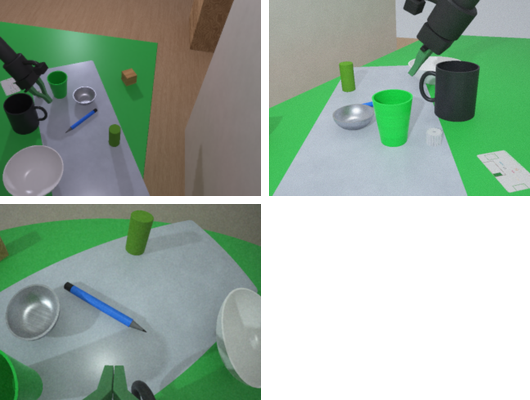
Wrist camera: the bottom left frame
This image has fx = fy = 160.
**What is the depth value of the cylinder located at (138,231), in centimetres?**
Looks like 24.6cm.

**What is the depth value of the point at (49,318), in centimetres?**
Looks like 21.3cm.

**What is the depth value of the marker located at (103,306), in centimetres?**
Looks like 22.5cm.

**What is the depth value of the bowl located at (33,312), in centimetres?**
Looks like 21.2cm.

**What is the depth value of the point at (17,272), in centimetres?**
Looks like 24.5cm.

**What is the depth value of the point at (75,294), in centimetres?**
Looks like 23.1cm.

